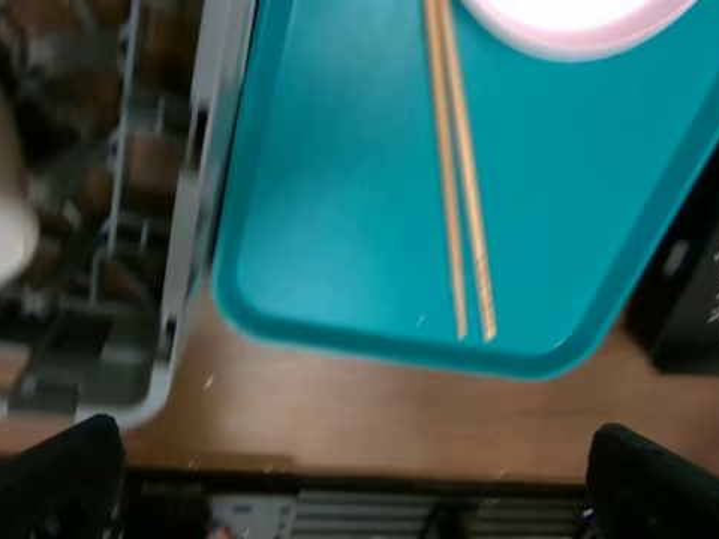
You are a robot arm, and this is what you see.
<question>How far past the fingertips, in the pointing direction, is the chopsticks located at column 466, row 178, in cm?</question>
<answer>24.0 centimetres.</answer>
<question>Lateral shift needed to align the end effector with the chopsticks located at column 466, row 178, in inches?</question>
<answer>Right by 2.8 inches.</answer>
